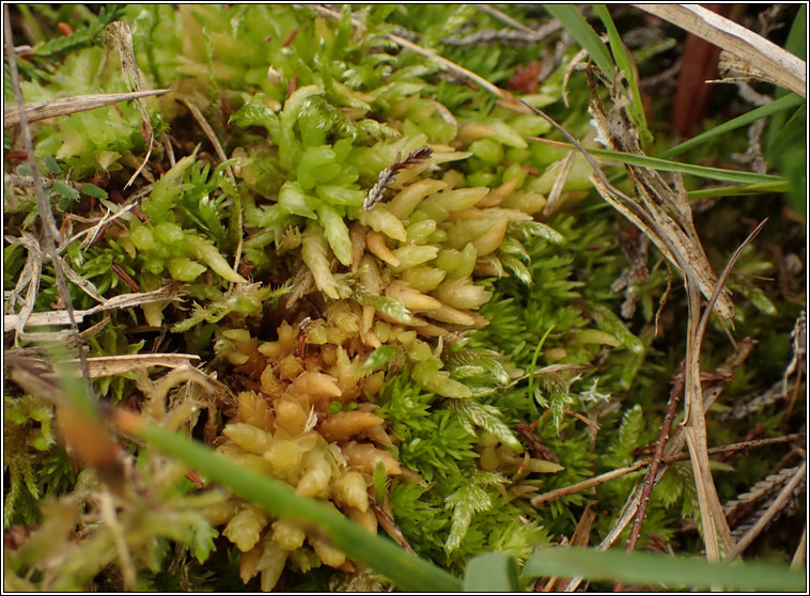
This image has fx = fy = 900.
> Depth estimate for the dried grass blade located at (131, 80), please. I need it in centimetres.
roughly 12.1 centimetres
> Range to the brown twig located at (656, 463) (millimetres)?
roughly 117 millimetres
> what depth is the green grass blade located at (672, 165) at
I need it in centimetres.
roughly 11.4 centimetres
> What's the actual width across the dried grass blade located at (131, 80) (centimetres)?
roughly 0.2 centimetres
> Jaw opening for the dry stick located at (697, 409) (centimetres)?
roughly 0.2 centimetres
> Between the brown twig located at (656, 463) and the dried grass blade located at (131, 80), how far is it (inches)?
roughly 3.4 inches
